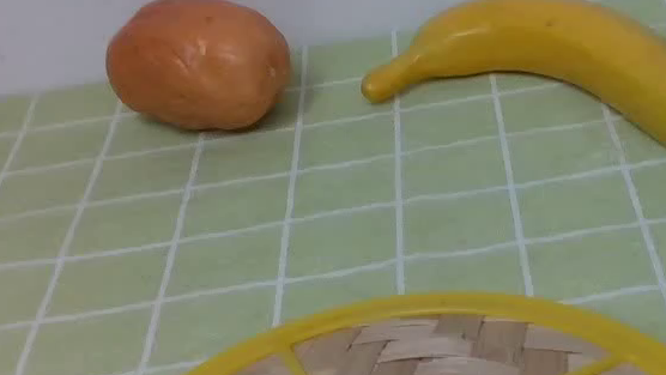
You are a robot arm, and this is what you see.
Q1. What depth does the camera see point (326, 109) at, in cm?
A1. 51.7 cm

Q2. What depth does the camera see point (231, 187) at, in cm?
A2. 48.0 cm

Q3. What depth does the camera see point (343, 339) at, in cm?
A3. 35.0 cm

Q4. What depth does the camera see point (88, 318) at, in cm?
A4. 42.6 cm

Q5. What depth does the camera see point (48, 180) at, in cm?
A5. 52.2 cm

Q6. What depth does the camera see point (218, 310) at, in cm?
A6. 40.9 cm

